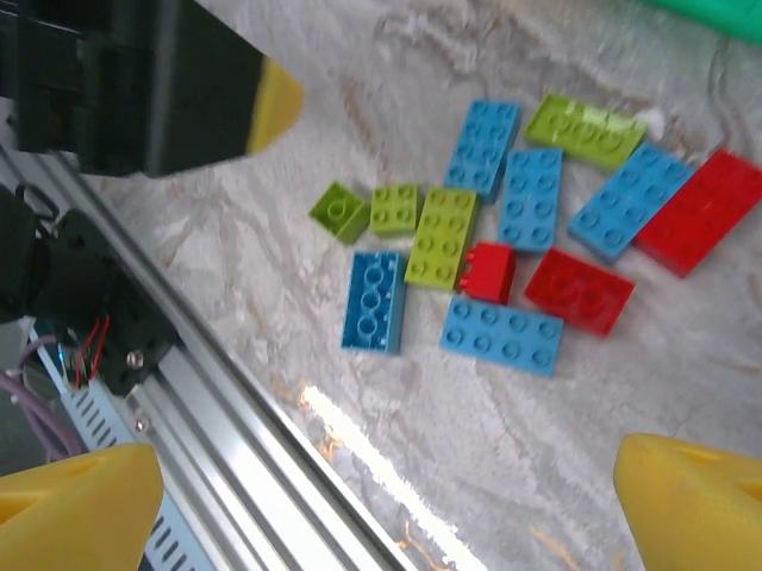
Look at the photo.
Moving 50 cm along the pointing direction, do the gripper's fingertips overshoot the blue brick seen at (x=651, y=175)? Yes
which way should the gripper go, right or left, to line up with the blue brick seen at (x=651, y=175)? Right
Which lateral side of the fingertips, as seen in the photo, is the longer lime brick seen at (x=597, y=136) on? Right
